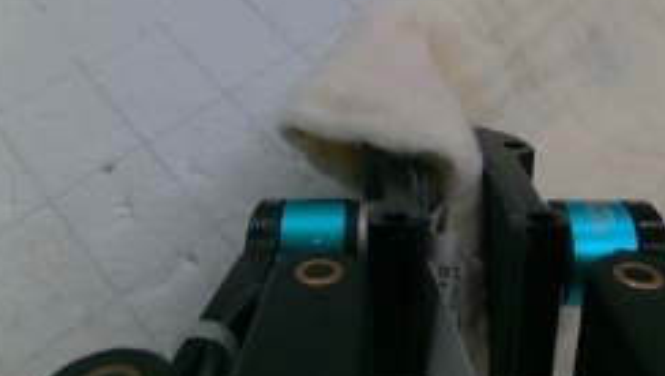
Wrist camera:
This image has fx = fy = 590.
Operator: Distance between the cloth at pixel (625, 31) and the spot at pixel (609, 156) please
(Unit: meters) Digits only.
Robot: 0.034
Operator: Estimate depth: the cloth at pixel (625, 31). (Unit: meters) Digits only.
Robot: 0.126
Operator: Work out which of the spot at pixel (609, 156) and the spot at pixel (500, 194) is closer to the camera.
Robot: spot at pixel (500, 194)
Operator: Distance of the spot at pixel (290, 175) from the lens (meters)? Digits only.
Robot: 0.103
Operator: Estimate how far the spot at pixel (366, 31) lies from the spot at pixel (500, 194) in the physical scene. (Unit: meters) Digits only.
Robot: 0.038
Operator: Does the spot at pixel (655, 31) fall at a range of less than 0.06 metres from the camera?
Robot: No.
